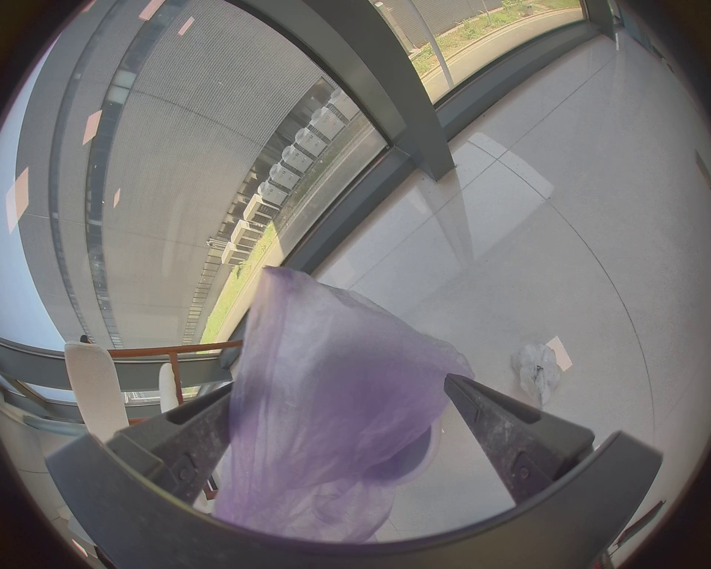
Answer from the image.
Q: What's the camera depth reading for point x=525, y=209?
A: About 301 millimetres
Q: For this image, determine the depth of point x=497, y=275.
A: About 334 millimetres
Q: I need to know which is nearer the camera, point x=467, y=232 or point x=363, y=150.
A: Point x=467, y=232
Q: How far does the camera sit from point x=271, y=203?
A: About 500 millimetres
Q: What's the depth of point x=479, y=170 in this frame?
A: About 360 millimetres
Q: How far away from the viewer does point x=382, y=270 sit?
A: About 489 millimetres
